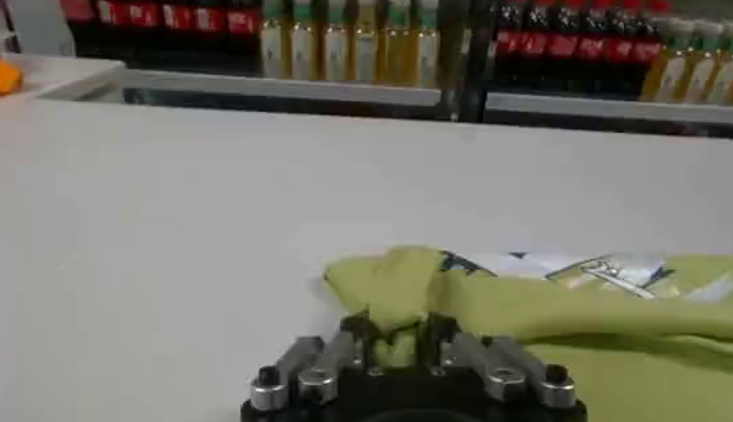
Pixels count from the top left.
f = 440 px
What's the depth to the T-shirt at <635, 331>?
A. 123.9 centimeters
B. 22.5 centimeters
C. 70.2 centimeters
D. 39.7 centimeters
B.
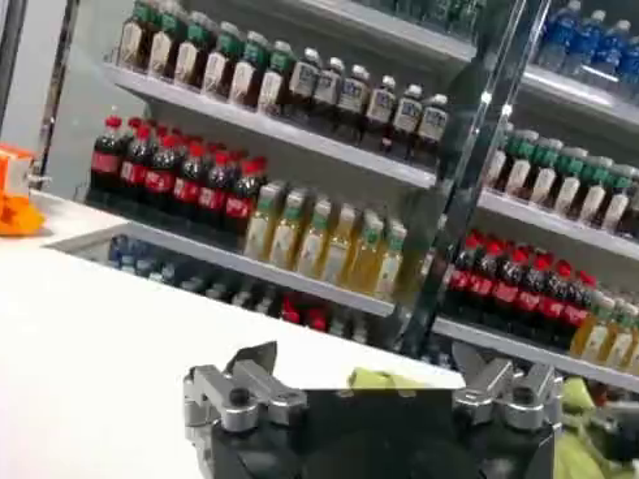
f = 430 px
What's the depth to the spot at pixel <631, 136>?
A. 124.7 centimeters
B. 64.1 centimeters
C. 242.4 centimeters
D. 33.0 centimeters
A.
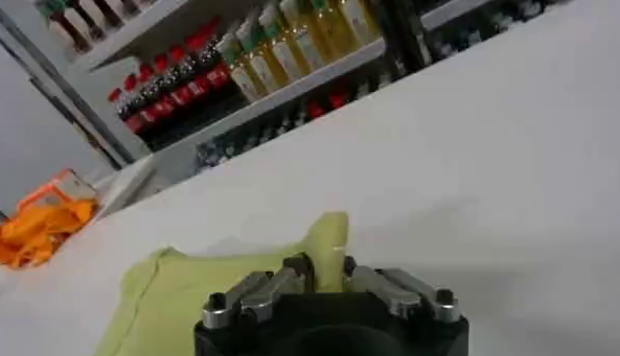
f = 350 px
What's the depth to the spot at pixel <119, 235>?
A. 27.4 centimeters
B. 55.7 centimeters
B.
